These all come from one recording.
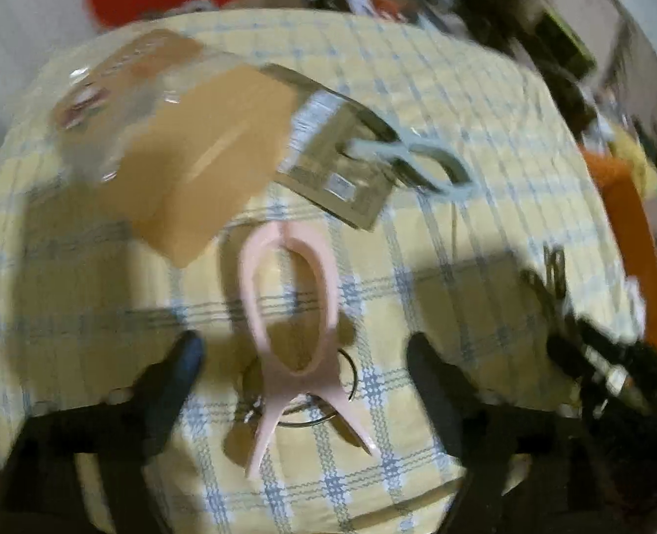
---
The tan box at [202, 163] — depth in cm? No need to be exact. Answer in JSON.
{"result_cm": 9}

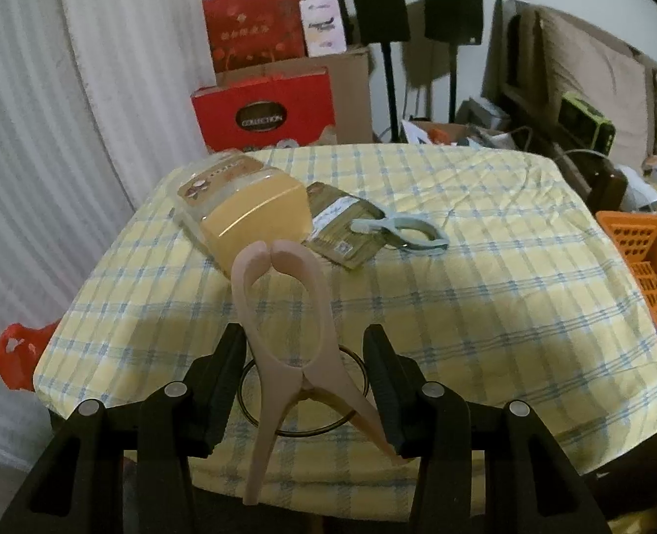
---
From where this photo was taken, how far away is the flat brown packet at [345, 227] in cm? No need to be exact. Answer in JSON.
{"result_cm": 27}

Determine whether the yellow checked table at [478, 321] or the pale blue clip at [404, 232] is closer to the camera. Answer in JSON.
{"result": "yellow checked table"}

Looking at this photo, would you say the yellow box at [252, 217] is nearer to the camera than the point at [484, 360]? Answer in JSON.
{"result": false}

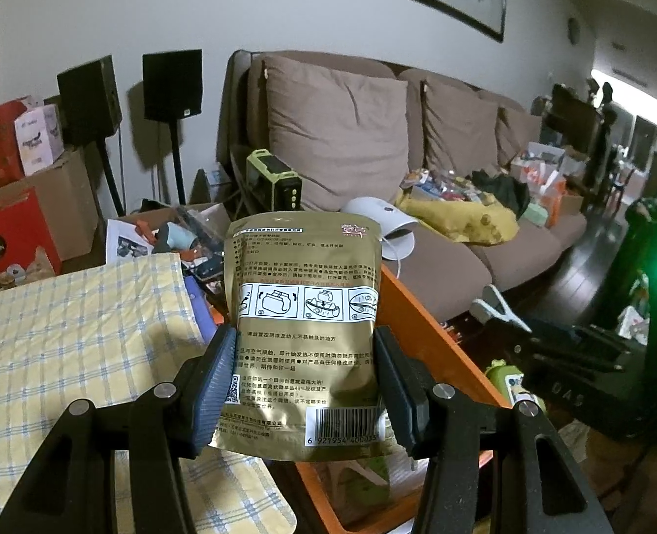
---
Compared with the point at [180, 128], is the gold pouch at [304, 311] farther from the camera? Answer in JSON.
{"result": false}

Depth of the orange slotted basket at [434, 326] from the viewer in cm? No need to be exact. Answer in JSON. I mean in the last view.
{"result_cm": 38}

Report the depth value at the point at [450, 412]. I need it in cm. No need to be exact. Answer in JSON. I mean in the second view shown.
{"result_cm": 7}

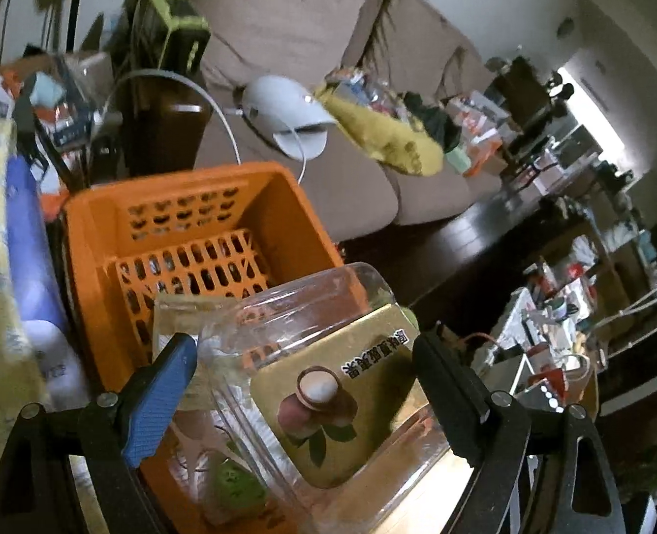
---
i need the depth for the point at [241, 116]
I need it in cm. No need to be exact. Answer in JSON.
{"result_cm": 58}

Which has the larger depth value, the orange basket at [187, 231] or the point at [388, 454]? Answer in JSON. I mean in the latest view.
{"result": "orange basket at [187, 231]"}

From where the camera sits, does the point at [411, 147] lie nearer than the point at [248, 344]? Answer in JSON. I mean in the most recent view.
{"result": false}

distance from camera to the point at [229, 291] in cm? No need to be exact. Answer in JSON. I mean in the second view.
{"result_cm": 24}

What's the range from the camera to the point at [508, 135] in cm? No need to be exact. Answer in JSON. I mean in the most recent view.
{"result_cm": 195}

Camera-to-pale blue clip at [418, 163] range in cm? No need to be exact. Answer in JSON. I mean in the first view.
{"result_cm": 18}

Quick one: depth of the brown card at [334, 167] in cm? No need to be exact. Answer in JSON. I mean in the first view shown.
{"result_cm": 17}

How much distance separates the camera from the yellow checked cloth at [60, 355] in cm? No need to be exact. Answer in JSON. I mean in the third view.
{"result_cm": 24}

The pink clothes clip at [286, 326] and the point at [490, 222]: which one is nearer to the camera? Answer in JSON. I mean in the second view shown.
{"result": "pink clothes clip at [286, 326]"}

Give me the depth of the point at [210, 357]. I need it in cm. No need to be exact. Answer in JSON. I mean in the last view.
{"result_cm": 9}

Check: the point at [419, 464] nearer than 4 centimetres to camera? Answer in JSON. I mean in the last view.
{"result": false}

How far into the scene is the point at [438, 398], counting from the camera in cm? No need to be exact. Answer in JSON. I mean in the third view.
{"result_cm": 8}

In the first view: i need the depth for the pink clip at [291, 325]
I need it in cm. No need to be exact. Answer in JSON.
{"result_cm": 14}

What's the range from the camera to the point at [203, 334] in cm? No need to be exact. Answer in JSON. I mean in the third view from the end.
{"result_cm": 21}

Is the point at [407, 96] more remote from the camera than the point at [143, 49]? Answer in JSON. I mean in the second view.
{"result": true}

